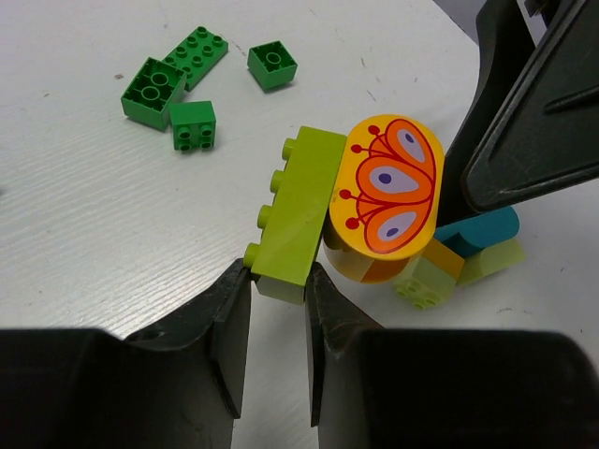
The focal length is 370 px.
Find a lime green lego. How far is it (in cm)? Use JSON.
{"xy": [284, 256], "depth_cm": 12.9}
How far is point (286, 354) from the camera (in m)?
0.247
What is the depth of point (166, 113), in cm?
28.0
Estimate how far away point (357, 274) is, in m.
0.143
